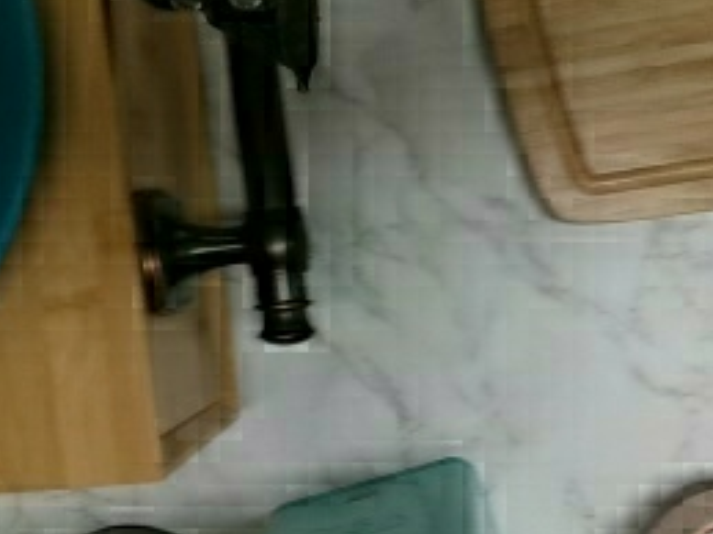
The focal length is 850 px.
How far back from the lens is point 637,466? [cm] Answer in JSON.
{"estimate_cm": 42.6}
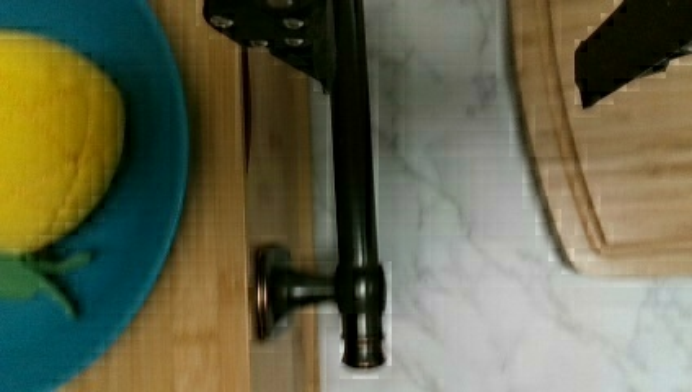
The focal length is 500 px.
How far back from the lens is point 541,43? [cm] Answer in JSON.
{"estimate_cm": 32.7}
